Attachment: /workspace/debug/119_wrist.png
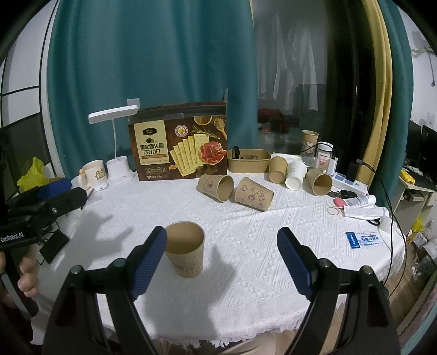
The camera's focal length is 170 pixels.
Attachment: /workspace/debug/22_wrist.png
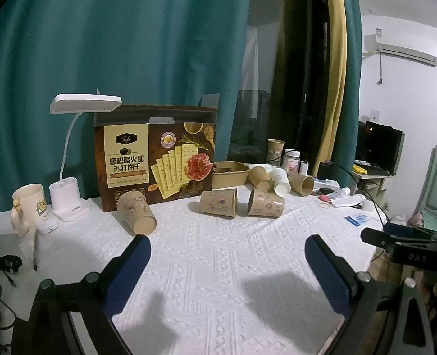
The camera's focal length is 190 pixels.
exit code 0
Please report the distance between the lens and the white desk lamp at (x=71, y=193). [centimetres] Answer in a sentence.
The picture puts the white desk lamp at (x=71, y=193) at a depth of 38.3 centimetres.

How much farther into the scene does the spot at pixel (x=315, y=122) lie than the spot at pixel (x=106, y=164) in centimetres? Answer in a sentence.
The difference in camera distance, the spot at pixel (x=315, y=122) minus the spot at pixel (x=106, y=164), is 72.9 centimetres.

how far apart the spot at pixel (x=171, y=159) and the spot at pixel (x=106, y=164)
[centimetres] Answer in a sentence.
The estimated distance from the spot at pixel (x=106, y=164) to the spot at pixel (x=171, y=159) is 16.9 centimetres.

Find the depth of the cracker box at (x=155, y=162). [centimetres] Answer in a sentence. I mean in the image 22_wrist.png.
Measured from the camera, the cracker box at (x=155, y=162) is 46.7 centimetres away.

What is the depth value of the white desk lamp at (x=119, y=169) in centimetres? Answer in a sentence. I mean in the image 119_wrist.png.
The distance between the lens and the white desk lamp at (x=119, y=169) is 57.6 centimetres.

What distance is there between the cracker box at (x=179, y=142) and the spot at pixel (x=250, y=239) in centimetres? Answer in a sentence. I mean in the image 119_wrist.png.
The Euclidean distance from the cracker box at (x=179, y=142) to the spot at pixel (x=250, y=239) measures 37.0 centimetres.

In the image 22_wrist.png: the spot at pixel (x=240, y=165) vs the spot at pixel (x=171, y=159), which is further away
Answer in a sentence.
Between the spot at pixel (x=240, y=165) and the spot at pixel (x=171, y=159), the one lying at greater depth is the spot at pixel (x=240, y=165).

